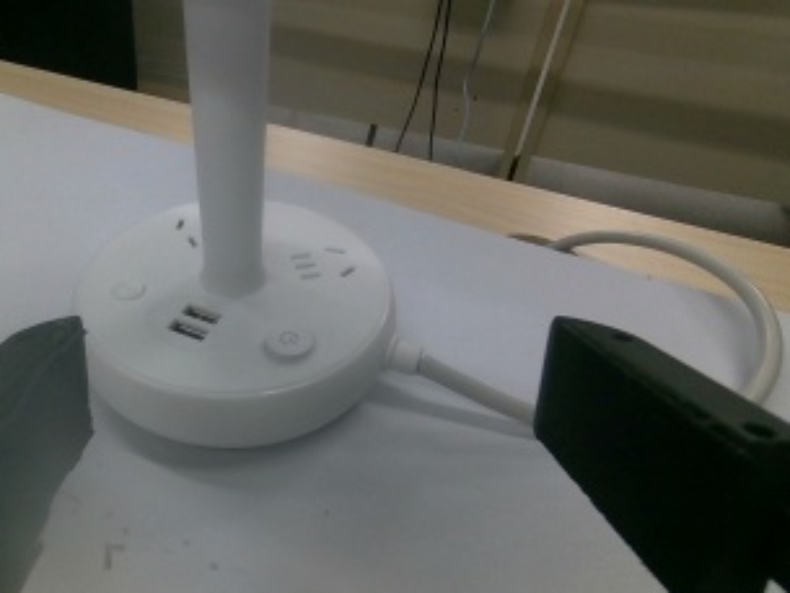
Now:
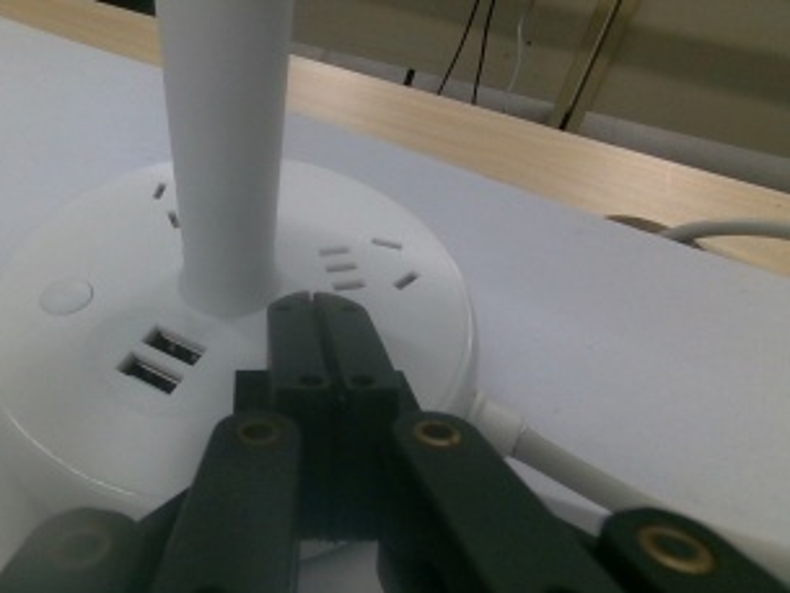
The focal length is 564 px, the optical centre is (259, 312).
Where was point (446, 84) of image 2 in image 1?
[405, 136]
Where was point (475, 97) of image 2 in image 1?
[431, 146]
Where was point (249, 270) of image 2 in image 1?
[247, 265]
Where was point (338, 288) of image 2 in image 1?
[303, 277]
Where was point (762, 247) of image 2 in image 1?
[618, 252]
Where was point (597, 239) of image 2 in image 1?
[491, 248]
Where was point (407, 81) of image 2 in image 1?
[370, 138]
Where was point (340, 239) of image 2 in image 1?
[304, 249]
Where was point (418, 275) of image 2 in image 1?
[355, 268]
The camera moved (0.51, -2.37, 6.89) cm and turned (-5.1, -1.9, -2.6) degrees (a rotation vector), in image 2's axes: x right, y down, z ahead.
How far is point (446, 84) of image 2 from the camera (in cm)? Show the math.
Same point in image 1: (405, 136)
Lens distortion: small
With the camera's turn undone = (405, 136) rotated by (5.1, 1.9, 2.6) degrees = (440, 85)
Disparity in x = 440 - 446 = -6 px, too small to triangulate
Estimated depth: about 127.9 cm
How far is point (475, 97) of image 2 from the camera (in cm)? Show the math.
Same point in image 1: (431, 146)
Lens distortion: small
With the camera's turn undone = (431, 146) rotated by (5.1, 1.9, 2.6) degrees = (466, 96)
Disparity in x = 466 - 475 = -9 px, too small to triangulate
Estimated depth: about 126.5 cm
